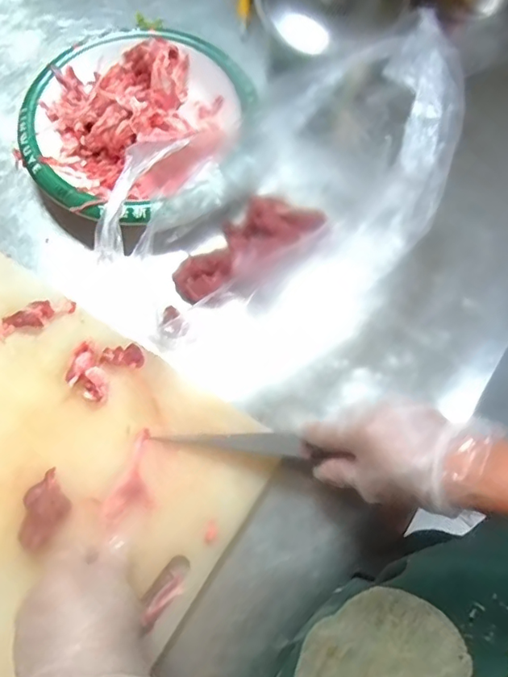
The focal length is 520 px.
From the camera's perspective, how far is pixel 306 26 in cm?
65.6

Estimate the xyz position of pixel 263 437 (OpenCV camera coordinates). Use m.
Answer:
(0.008, 0.087, 0.456)

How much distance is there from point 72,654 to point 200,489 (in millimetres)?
165

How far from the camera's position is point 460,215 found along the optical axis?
22.68 inches

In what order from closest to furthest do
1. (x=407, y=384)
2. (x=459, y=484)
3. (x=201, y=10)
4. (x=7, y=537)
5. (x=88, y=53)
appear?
(x=459, y=484), (x=7, y=537), (x=407, y=384), (x=88, y=53), (x=201, y=10)

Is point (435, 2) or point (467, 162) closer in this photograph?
point (467, 162)

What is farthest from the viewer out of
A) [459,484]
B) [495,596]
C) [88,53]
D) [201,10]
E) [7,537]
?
[201,10]

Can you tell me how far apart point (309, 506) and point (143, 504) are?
143 millimetres

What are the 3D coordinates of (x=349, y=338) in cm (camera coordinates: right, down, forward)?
(9.4, 0.0, 51.1)

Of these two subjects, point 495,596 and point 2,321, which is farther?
point 2,321

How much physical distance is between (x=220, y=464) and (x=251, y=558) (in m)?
0.083

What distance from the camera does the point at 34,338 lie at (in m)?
0.503

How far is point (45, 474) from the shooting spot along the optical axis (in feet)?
1.477

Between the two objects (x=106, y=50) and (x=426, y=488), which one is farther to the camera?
(x=106, y=50)

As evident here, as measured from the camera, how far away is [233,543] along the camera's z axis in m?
0.445

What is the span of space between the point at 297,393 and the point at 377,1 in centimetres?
51.2

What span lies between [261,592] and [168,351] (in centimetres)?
22.7

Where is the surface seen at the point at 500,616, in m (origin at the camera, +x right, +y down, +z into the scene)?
(0.107, 0.120, 0.226)

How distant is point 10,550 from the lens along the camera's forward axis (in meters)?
0.432

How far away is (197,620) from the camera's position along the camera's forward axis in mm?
431

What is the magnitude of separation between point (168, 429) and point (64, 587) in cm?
15.4

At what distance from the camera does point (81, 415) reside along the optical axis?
474 mm

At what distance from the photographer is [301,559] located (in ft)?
1.453
